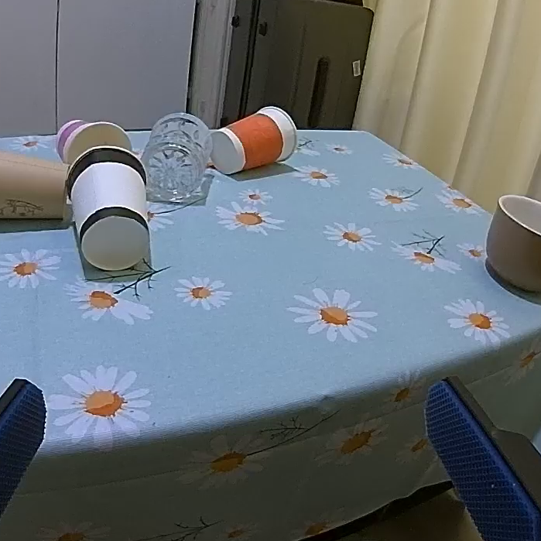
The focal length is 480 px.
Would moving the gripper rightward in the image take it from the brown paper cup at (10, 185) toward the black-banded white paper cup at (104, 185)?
Yes.
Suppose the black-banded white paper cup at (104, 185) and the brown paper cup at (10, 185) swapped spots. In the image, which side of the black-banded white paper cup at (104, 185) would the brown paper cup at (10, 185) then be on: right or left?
Right.
